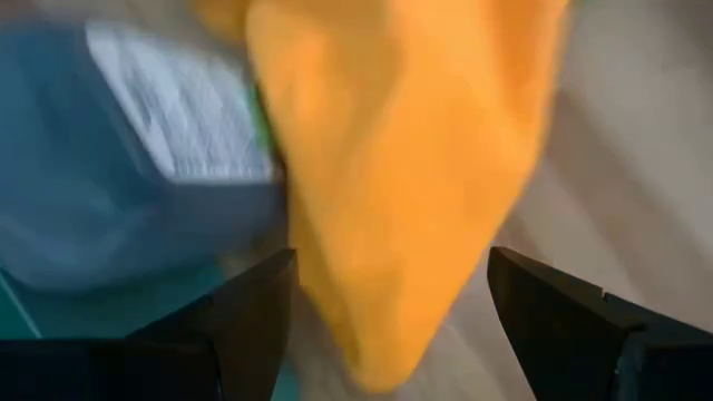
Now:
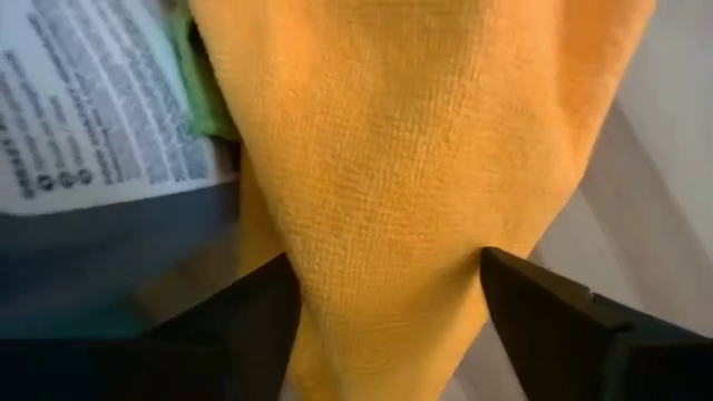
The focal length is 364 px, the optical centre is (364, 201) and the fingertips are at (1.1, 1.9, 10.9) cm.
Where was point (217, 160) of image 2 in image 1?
[271, 169]
